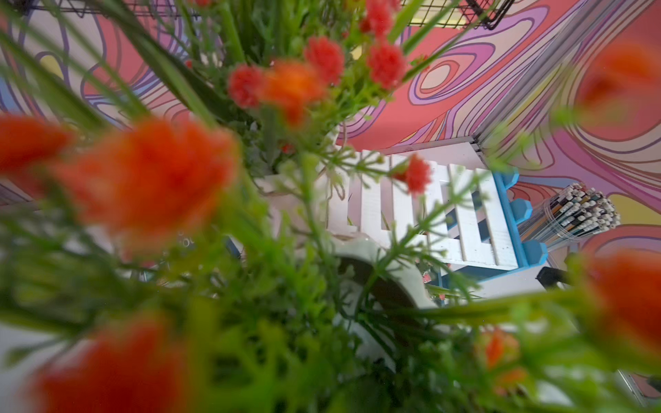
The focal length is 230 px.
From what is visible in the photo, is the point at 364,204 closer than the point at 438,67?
Yes

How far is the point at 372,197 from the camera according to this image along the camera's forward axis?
0.715 feet

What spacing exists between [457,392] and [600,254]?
0.707 m

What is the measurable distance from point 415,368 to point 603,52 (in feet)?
2.341

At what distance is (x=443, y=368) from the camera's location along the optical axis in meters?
0.065

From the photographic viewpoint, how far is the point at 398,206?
8.56 inches

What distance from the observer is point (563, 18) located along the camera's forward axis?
0.464 meters

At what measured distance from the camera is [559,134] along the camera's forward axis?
545 millimetres

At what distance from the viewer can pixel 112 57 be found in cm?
31.8

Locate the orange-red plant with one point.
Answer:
(149, 178)

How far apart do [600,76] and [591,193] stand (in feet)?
0.834

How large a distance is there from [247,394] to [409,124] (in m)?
0.633

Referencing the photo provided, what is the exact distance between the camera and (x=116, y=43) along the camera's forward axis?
1.007 feet

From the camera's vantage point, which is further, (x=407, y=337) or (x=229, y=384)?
(x=407, y=337)

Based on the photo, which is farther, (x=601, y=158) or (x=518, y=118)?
(x=518, y=118)

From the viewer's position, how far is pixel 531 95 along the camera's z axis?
586mm

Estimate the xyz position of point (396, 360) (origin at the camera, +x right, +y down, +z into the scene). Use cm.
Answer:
(2.4, 5.3, 8.3)

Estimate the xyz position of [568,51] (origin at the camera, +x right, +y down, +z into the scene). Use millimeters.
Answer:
(514, -308, 498)
